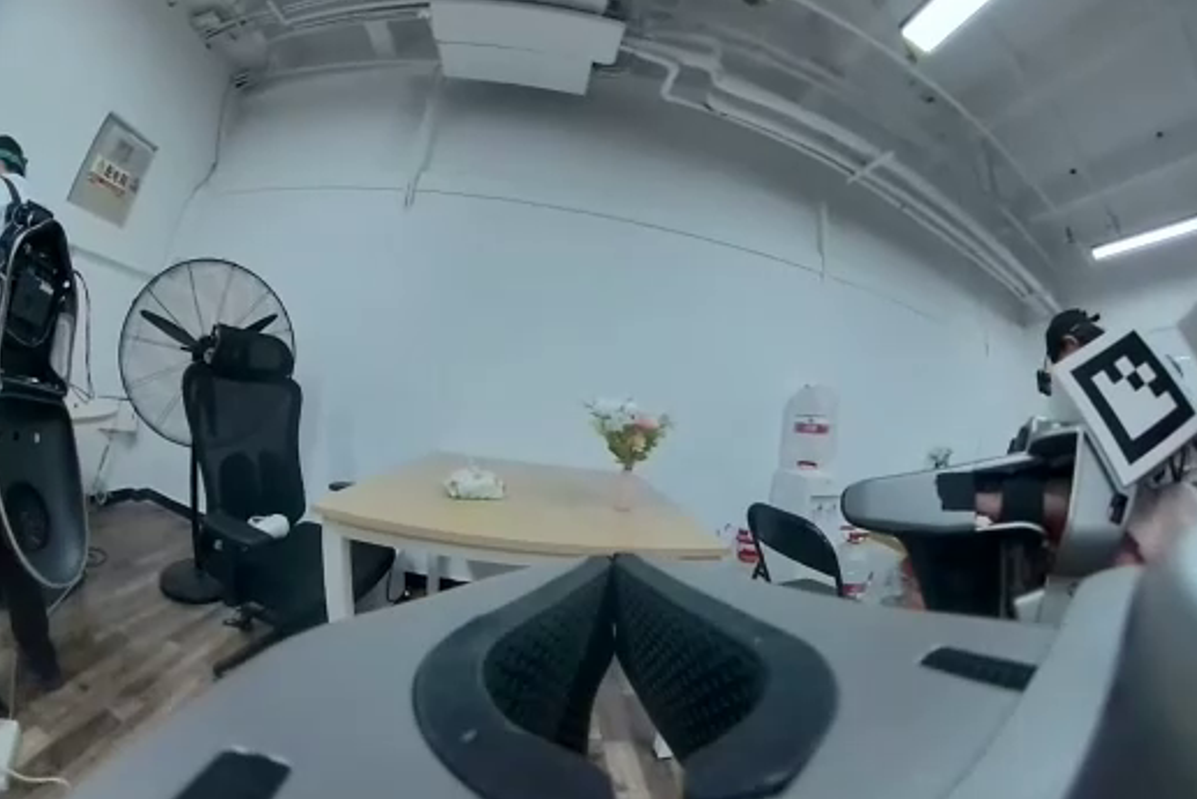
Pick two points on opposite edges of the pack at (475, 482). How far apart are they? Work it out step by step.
Real span ≈ 16.2 cm
Edge pixels: (445, 482), (503, 482)
Span in pixels = 503 − 445 = 58 px
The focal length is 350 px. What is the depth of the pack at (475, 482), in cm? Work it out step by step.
Depth = focal length × real span ÷ span in pixels = 350 × 16.2 ÷ 58 = 97.8 cm
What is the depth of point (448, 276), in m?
1.632
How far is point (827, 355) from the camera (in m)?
2.064
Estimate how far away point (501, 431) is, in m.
1.653
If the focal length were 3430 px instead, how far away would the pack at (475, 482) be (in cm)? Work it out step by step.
Depth = focal length × real span ÷ span in pixels = 3430 × 16.2 ÷ 58 = 958.0 cm
